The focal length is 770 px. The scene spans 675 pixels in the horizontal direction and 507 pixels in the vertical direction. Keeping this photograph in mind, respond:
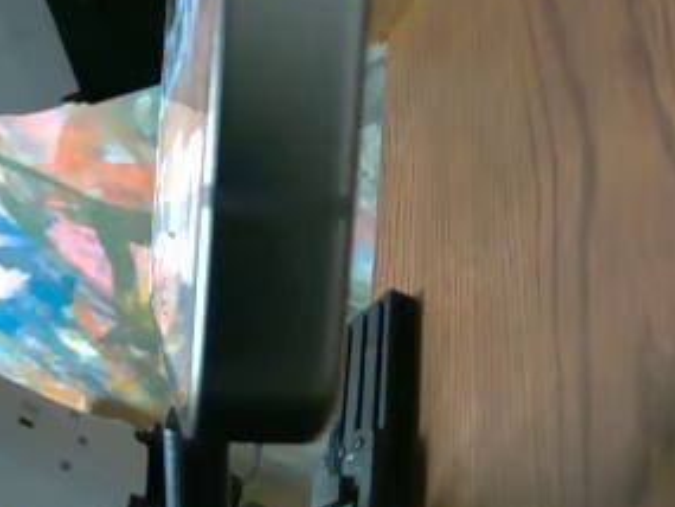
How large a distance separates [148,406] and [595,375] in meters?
1.312

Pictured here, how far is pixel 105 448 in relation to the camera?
35.4 cm

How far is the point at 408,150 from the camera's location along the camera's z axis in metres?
0.645

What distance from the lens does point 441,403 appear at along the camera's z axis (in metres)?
0.469

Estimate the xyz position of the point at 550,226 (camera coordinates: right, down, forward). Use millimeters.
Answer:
(111, -14, 444)

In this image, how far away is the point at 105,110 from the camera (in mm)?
937

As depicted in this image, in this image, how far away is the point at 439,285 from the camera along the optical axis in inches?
20.60

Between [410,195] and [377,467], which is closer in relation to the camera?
[377,467]

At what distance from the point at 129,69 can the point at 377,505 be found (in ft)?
0.977

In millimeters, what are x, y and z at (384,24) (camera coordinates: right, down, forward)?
(43, -224, 786)

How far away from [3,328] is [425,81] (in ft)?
3.440

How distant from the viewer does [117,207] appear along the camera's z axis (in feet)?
3.547

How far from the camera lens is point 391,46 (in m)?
0.770

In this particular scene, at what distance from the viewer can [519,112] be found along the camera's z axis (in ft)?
1.696

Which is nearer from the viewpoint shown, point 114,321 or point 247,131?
point 247,131

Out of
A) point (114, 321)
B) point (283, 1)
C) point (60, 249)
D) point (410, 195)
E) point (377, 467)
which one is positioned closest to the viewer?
point (283, 1)

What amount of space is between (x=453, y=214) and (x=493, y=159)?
0.044 metres

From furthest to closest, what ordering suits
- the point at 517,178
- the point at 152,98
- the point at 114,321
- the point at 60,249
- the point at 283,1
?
the point at 114,321, the point at 60,249, the point at 152,98, the point at 517,178, the point at 283,1

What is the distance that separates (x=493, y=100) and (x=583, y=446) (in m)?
0.268

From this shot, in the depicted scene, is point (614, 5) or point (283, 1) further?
point (614, 5)

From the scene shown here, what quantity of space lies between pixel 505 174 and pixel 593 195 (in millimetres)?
88

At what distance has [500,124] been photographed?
20.96 inches

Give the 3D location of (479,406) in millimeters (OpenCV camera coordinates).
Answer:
(75, 83, 437)
